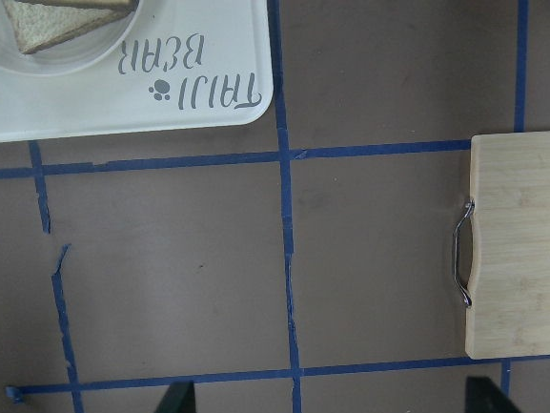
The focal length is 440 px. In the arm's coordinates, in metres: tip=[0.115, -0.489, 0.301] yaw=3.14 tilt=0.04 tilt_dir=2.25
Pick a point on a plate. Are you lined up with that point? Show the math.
Plate: pixel (71, 56)
Where the gripper would land: (298, 242)
Offset right in the image ≈ -0.211 m
Offset up in the image ≈ 0.186 m
Image right, in the arm's axes = (cos(yaw), sin(yaw)) = (cos(3.14), sin(3.14)) = (-1.000, 0.002)
Image up, in the arm's axes = (-sin(yaw), cos(yaw)) = (-0.002, -1.000)
Move = offset right × image right + offset up × image up = -0.211 × (-1.000, 0.002) + 0.186 × (-0.002, -1.000) = (0.211, -0.186) m
Goal = tip + move = (0.115, -0.489) + (0.211, -0.186) = (0.326, -0.675) m
Distance to move = √(0.211² + (-0.186)²) = 0.281 m
Lined up (within 0.02 m)? 0.281 ≥ 0.02, so no
